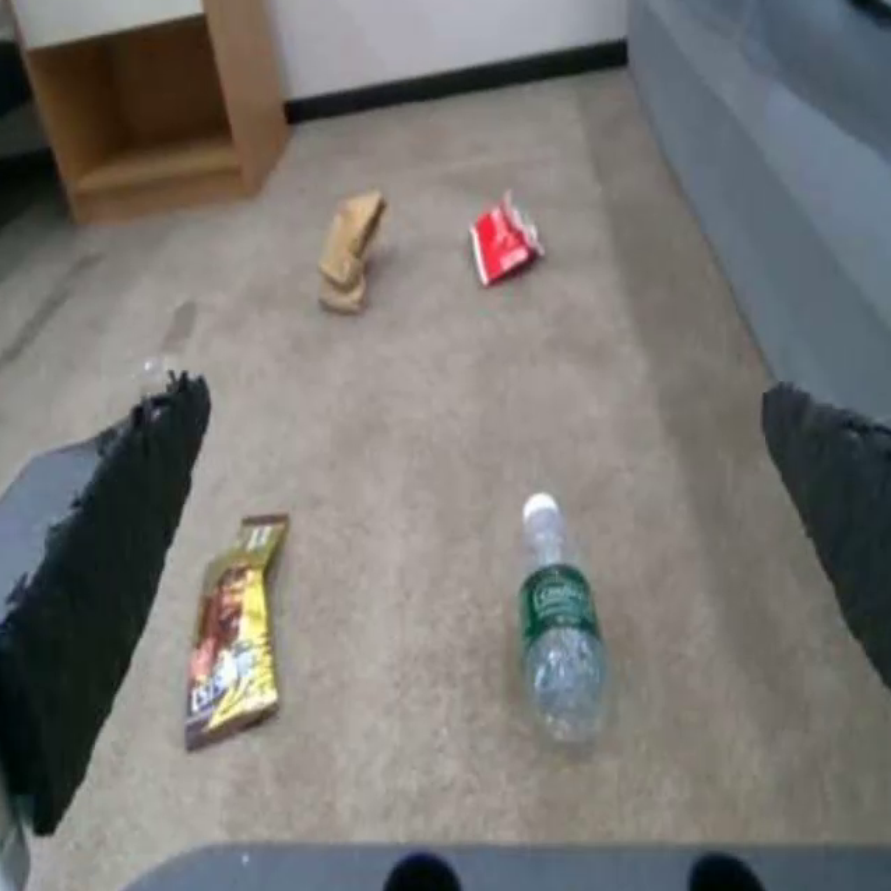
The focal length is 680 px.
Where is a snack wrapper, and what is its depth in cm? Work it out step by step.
Location: (235, 631)
Edges: (230, 732), (239, 540)
Size in the image = sqrt((239 - 230)^2 + (732 - 540)^2) = 192 px
Actual size ≈ 16.6 cm
Depth = focal length * actual size / size in the image = 680 * 16.6 / 192 = 58.8 cm
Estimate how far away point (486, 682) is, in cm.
54.6
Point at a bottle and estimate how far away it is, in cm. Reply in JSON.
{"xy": [562, 623], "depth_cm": 48.7}
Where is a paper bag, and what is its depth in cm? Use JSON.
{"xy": [348, 250], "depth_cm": 99.6}
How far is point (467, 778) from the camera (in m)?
0.49
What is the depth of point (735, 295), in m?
0.86
